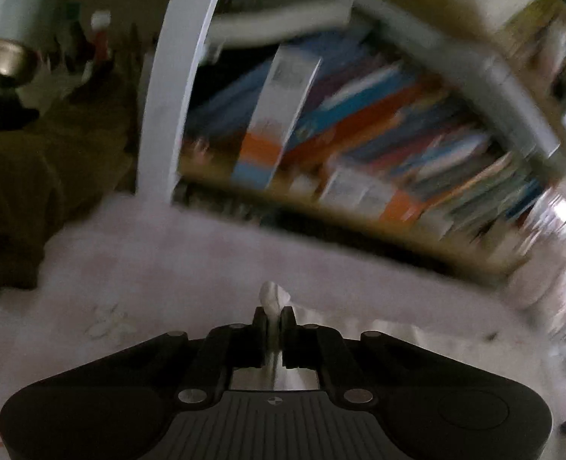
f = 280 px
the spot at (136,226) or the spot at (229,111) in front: The spot at (136,226).
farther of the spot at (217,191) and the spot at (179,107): The spot at (217,191).
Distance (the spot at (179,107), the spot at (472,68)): 30 cm.
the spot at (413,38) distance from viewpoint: 24 cm.
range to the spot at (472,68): 22 cm.
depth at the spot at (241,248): 28 cm.
